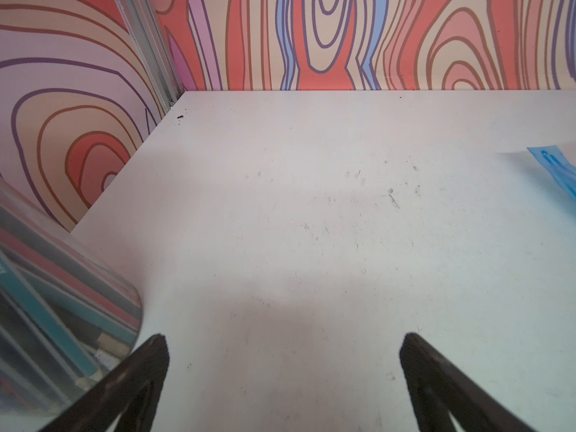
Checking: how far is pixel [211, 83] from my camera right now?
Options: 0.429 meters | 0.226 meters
0.429 meters
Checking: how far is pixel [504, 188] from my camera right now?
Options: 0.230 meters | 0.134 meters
0.230 meters
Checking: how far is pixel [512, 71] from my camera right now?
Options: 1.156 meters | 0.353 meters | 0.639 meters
0.353 meters
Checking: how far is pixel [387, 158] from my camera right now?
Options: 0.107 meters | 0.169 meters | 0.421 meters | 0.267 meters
0.267 meters
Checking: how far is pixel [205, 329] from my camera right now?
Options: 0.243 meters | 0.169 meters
0.169 meters
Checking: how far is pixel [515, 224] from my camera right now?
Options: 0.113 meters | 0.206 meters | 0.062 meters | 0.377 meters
0.206 meters
